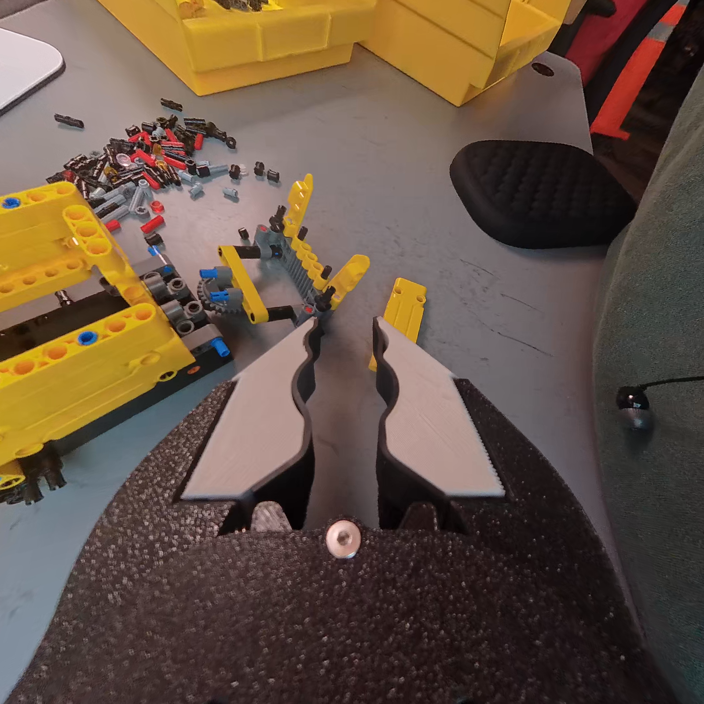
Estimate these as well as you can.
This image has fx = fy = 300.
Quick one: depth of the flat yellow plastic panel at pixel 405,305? 196 mm
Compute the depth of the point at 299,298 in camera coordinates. 195 mm
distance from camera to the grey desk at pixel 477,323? 214 mm
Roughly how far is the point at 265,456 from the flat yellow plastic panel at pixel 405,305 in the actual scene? 148 mm
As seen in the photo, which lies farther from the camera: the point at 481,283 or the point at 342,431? the point at 481,283
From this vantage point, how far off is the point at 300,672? 38 mm
